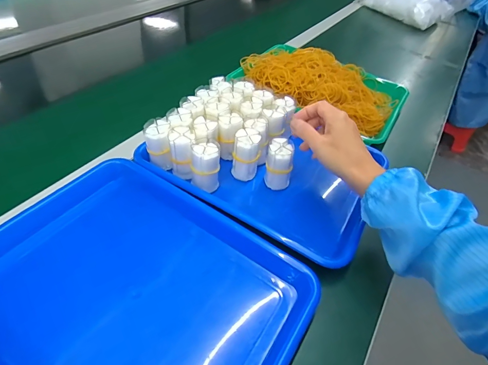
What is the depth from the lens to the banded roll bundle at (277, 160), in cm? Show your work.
Edges: (281, 137), (277, 190)
Physical size parallel to the image plane ~ 7.6 cm
Apparent size = sqrt((281 - 277)**2 + (190 - 137)**2) = 53 px
Focal length ~ 320 px
Depth = focal length * physical size / apparent size = 320 * 7.6 / 53 = 45.9 cm
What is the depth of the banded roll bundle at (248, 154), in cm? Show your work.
Edges: (250, 128), (243, 181)
Physical size parallel to the image plane ~ 7.9 cm
Apparent size = sqrt((250 - 243)**2 + (181 - 128)**2) = 53 px
Depth = focal length * physical size / apparent size = 320 * 7.9 / 53 = 47.7 cm
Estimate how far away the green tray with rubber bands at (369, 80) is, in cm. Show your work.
Edges: (238, 67), (388, 138)
Physical size parallel to the image plane ~ 34.3 cm
Apparent size = sqrt((388 - 238)**2 + (138 - 67)**2) = 166 px
Depth = focal length * physical size / apparent size = 320 * 34.3 / 166 = 66.1 cm
